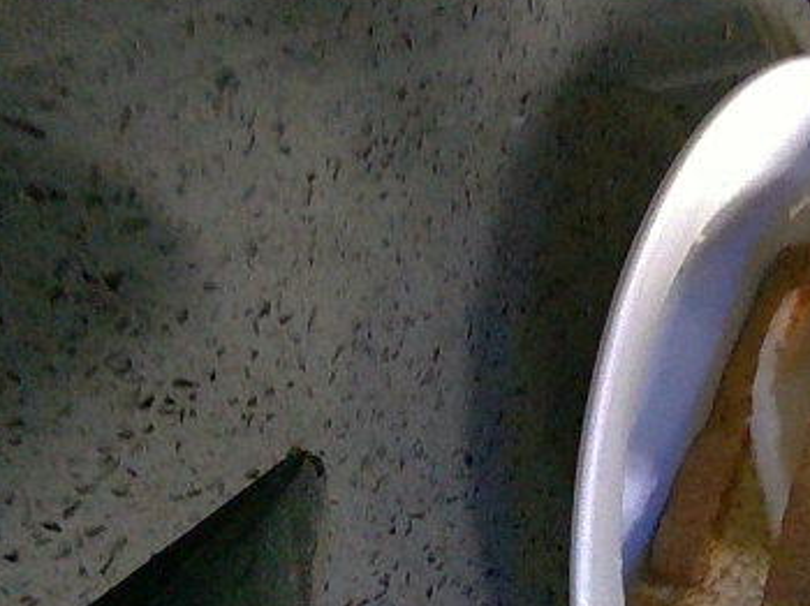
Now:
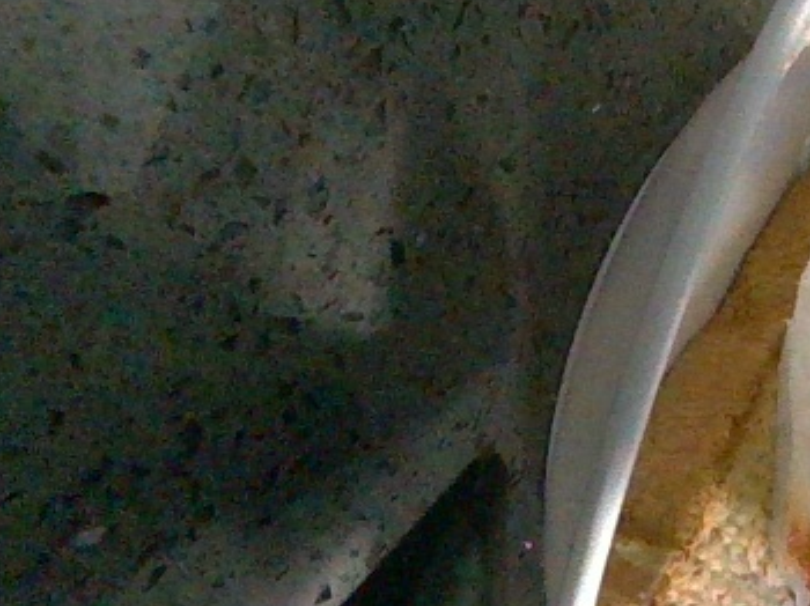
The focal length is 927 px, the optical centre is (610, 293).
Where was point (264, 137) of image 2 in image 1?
[390, 432]
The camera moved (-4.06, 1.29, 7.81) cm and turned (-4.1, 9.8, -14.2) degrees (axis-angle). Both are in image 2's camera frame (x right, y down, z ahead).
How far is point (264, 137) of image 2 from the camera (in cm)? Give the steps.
In image 1: (390, 432)
Lens distortion: small
With the camera's turn undone = (390, 432) rotated by (4.1, -9.8, 14.2) degrees = (196, 290)
Shift in y = 290 − 137 = 153 px
Pixels from centre = 290 − 293 = -3 px
Depth = (focal length × move down − pixels from centre × move ahead) / shift = (927 × 1.29 − (-3) × 7.81) / 153 = (1195.83 − (-23.43)) / 153 = 1219.26 / 153 = 8.0 cm
